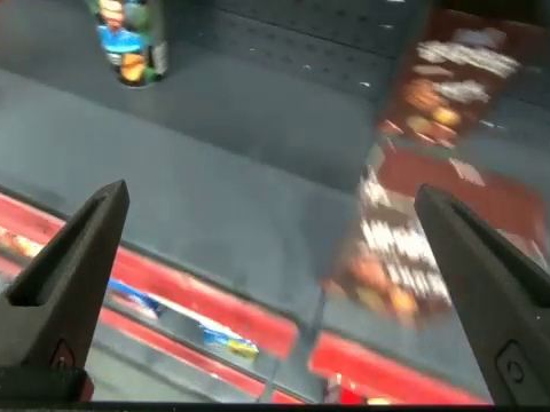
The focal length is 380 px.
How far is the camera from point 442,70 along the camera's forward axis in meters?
0.380

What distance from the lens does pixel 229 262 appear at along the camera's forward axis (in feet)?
1.106

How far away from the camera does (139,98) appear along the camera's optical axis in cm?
42.7

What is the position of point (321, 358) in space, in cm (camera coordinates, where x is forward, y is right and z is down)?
(32.3, 3.9, 13.1)

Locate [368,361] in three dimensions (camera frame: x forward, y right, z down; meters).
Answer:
(0.312, 0.076, 0.127)

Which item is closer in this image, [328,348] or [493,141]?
[328,348]

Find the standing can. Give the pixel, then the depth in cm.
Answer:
[131, 41], 38.7 cm

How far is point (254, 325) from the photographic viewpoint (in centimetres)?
32.6

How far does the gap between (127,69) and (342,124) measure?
253 millimetres

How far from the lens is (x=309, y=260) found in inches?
13.65

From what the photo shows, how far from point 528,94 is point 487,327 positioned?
0.468m

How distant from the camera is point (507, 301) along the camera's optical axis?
0.082 m

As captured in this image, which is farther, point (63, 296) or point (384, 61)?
point (384, 61)

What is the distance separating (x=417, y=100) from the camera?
1.366ft

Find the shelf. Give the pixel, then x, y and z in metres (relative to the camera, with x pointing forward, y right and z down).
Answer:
(204, 160), at (0.392, -0.075, -0.048)

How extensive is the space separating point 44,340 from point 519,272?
10.1 cm

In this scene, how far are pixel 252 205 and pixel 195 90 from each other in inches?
6.77

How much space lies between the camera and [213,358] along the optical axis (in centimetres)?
67.2

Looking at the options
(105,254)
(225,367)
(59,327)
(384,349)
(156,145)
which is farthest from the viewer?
(225,367)
